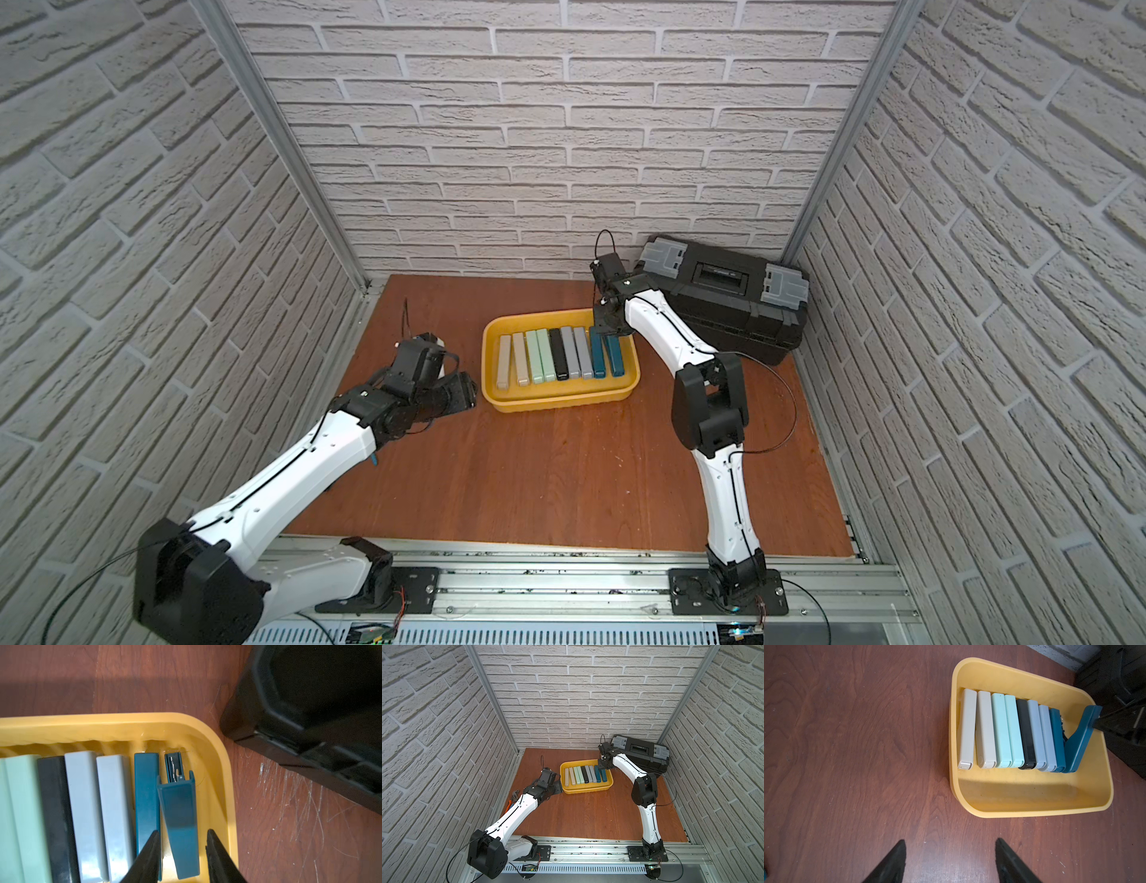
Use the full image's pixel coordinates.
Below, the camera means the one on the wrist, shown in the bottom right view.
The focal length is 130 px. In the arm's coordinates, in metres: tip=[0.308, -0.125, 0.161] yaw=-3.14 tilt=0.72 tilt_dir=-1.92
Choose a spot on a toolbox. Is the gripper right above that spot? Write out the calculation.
Toolbox: at (1080, 738)
Where the gripper would land: (928, 813)
Gap right in the image ≈ 0.303 m
Gap up in the image ≈ 0.139 m
Image right, in the arm's axes = (cos(yaw), sin(yaw)) = (cos(-3.14), sin(-3.14)) = (-1.000, -0.002)
Image up, in the arm's axes = (-sin(yaw), cos(yaw)) = (0.002, -1.000)
Move = gap right * image right + gap up * image up = 0.303 * (-1.000, -0.002) + 0.139 * (0.002, -1.000) = (-0.303, -0.140) m
Target = tip + move = (0.308, -0.125) + (-0.303, -0.140) = (0.005, -0.265) m
Length of the move = sqrt((-0.303)^2 + (-0.140)^2) = 0.334 m
Lined up (within 0.02 m)? 0.334 >= 0.02, so no
